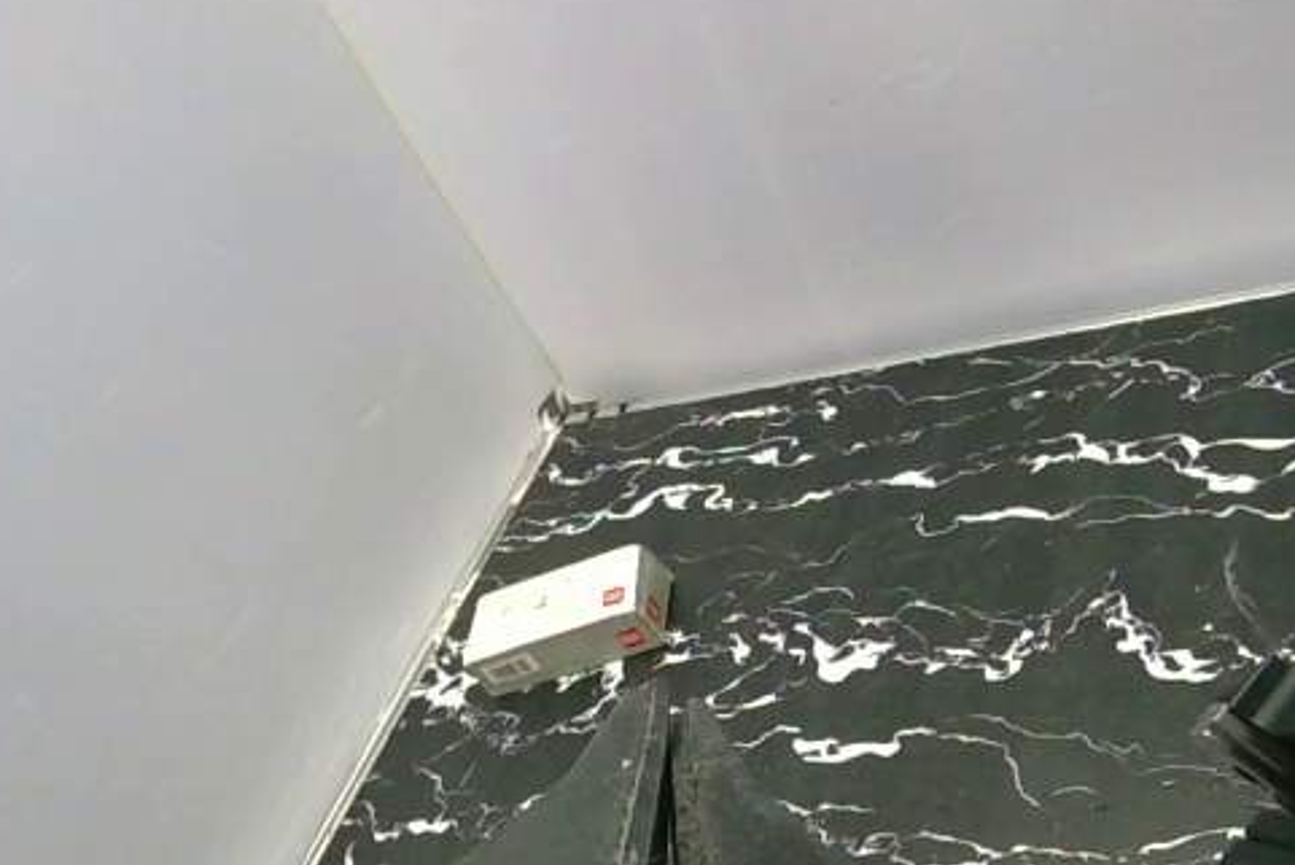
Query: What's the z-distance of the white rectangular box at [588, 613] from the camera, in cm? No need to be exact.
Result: Approximately 58 cm.
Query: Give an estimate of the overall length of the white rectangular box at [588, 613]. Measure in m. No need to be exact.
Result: Somewhere around 0.12 m.
